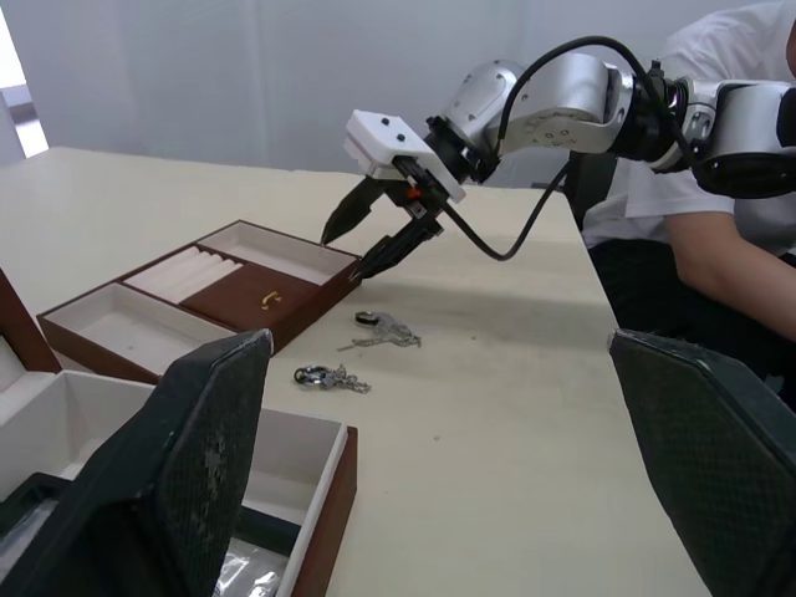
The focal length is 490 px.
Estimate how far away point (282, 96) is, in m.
0.93
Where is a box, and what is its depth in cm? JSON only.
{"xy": [250, 276], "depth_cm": 47.3}
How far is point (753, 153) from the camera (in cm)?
31.9
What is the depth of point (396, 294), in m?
0.47
